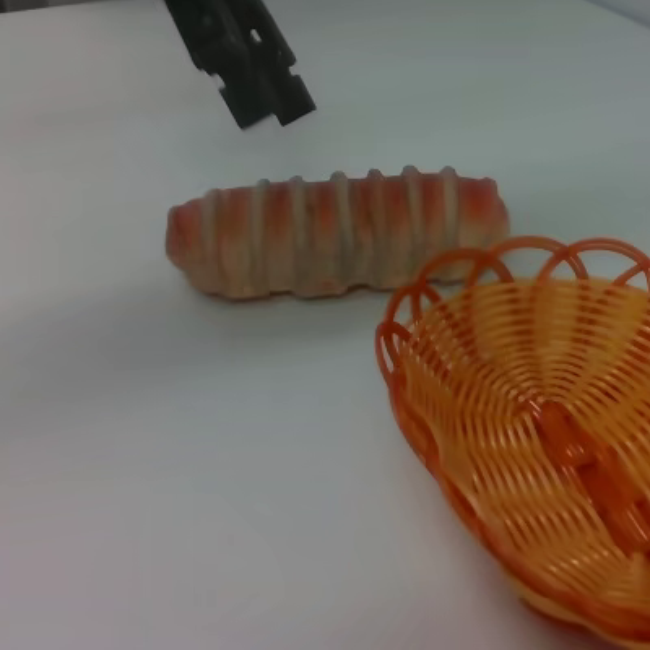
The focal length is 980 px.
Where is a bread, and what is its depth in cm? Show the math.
Position in the image: (337, 233)
Edges: (166, 253), (507, 216)
Apparent span = √((507 − 166)² + (253 − 216)²) = 343 px
Physical span ≈ 14.4 cm
Depth = focal length × physical span / apparent span = 980 × 14.4 / 343 = 41.1 cm
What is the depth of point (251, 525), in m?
0.30
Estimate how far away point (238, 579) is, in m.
0.28
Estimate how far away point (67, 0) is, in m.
0.83
